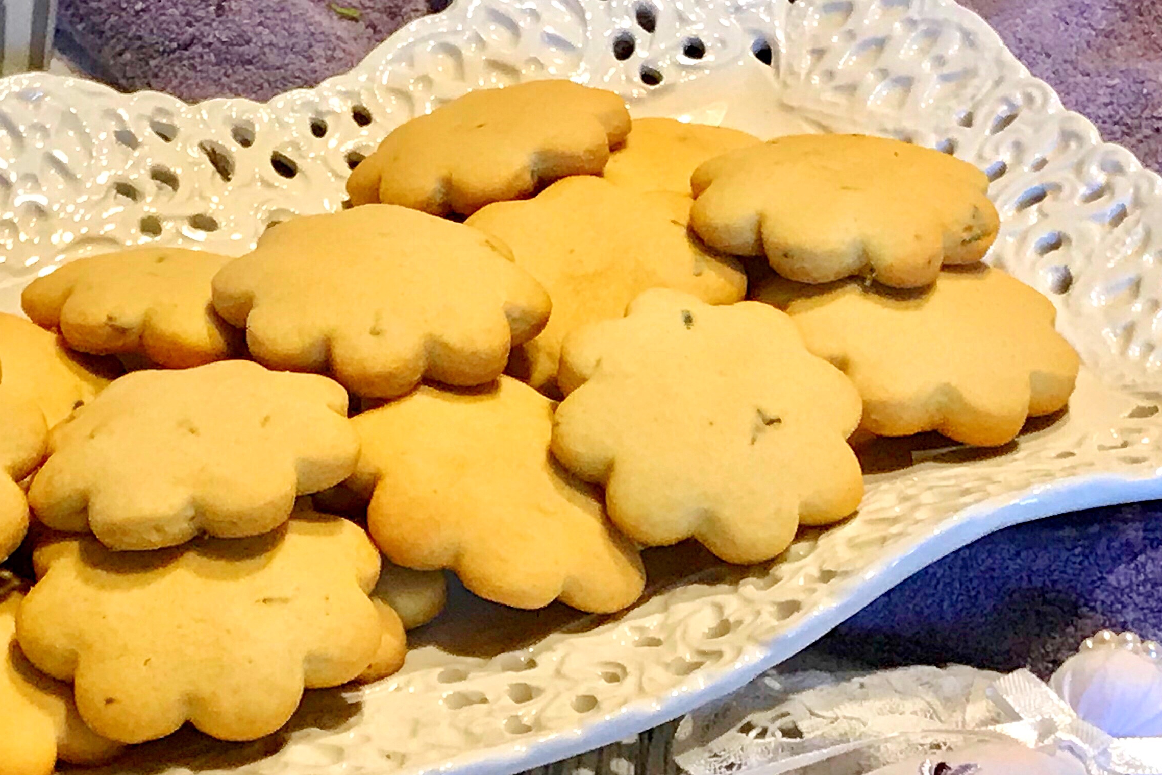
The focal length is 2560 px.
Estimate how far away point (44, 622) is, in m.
0.44
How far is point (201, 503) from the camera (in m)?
0.44
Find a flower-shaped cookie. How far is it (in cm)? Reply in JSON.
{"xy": [206, 626], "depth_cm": 44.1}
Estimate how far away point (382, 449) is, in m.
0.47
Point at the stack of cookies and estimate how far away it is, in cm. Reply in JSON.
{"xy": [364, 422], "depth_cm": 47.4}
